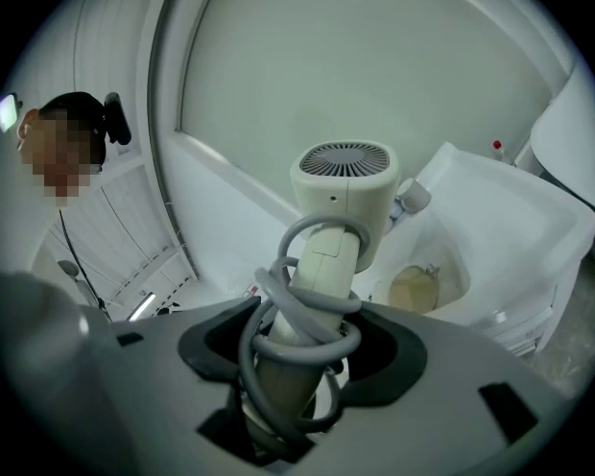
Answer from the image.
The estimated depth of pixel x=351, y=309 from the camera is 0.076 meters.
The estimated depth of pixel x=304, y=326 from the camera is 0.068 meters.
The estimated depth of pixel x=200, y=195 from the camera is 1.098 meters.
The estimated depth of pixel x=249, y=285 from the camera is 1.507 meters.
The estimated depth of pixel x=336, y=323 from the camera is 0.076 meters.
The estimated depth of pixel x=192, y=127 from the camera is 0.869 meters.
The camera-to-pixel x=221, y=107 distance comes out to 0.681 meters.
